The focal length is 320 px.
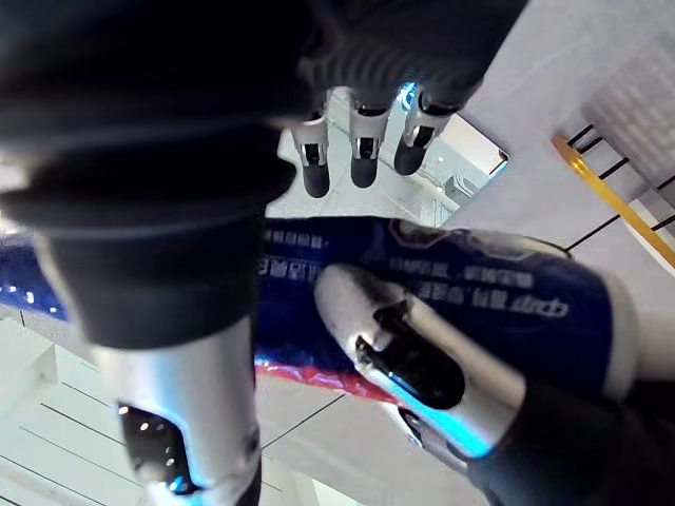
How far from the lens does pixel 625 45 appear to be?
34.8cm

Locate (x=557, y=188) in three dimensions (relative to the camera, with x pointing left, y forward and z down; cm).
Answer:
(-34.7, 48.4, -11.7)

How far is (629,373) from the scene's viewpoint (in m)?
0.072

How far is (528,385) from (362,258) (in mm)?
54

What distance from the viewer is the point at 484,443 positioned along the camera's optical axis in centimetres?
6.2

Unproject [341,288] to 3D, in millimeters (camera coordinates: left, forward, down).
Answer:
(-3, 86, 6)

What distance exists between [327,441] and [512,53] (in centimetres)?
99.0

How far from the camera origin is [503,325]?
87 mm

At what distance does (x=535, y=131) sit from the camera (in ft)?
1.514

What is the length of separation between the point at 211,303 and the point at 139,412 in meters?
0.030

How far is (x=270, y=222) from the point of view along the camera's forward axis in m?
0.115

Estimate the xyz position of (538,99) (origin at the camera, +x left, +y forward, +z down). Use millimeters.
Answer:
(-288, 437, -227)

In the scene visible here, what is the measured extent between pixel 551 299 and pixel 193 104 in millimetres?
95

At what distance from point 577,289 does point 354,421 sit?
2.858 feet

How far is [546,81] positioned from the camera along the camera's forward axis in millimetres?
422

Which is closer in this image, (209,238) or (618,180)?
(209,238)

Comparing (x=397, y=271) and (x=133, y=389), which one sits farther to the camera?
(x=397, y=271)

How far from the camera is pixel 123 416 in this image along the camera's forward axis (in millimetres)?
68

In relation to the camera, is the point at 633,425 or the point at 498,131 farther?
the point at 498,131

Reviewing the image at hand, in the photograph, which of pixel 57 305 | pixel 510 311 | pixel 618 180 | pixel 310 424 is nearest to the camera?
pixel 510 311

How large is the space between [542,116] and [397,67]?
50.6 centimetres

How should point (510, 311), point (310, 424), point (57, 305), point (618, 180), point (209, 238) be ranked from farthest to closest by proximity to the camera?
point (310, 424) > point (618, 180) > point (57, 305) > point (510, 311) > point (209, 238)

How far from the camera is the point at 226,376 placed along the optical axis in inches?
2.72
